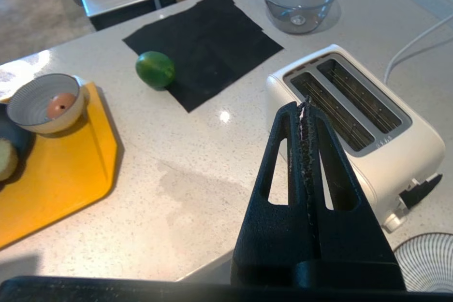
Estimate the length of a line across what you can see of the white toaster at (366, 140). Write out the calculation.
True size ≈ 23.1 cm
Endpoints: (281, 69), (428, 192)
Size in the image = √((428 − 281)² + (192 − 69)²) = 192 px
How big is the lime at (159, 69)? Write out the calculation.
True size ≈ 7.0 cm
Endpoints: (136, 69), (174, 69)
Size in the image = 174 − 136 = 38 px
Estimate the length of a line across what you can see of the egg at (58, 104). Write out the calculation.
True size ≈ 5.4 cm
Endpoints: (47, 115), (70, 94)
Size in the image = √((70 − 47)² + (115 − 94)²) = 31 px
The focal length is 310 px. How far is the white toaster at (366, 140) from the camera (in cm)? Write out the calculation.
Depth = focal length × true size / size in the image = 310 × 23.1 / 192 = 37.3 cm
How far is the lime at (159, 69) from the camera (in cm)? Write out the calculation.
Depth = focal length × true size / size in the image = 310 × 7.0 / 38 = 57.1 cm
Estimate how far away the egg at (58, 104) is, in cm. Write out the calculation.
Depth = focal length × true size / size in the image = 310 × 5.4 / 31 = 54.0 cm
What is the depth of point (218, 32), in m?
0.711
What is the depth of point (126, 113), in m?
0.587
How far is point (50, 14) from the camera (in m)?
2.066
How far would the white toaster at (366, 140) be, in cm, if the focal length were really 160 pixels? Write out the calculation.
Depth = focal length × true size / size in the image = 160 × 23.1 / 192 = 19.2 cm
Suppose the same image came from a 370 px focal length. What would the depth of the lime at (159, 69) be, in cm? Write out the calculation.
Depth = focal length × true size / size in the image = 370 × 7.0 / 38 = 68.2 cm
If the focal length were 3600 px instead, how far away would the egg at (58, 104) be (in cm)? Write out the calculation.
Depth = focal length × true size / size in the image = 3600 × 5.4 / 31 = 627.1 cm
